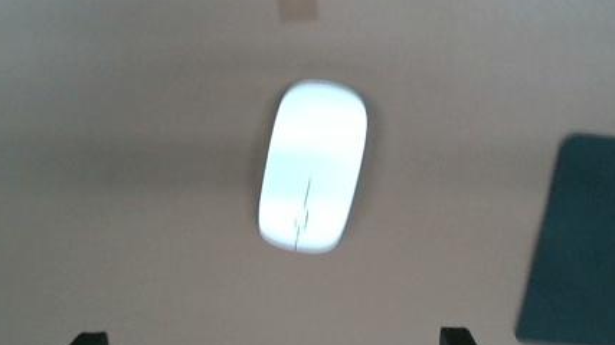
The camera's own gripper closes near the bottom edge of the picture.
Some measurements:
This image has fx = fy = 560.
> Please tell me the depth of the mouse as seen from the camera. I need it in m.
about 0.354 m
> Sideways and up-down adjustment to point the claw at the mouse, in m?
right: 0.012 m, then up: 0.032 m
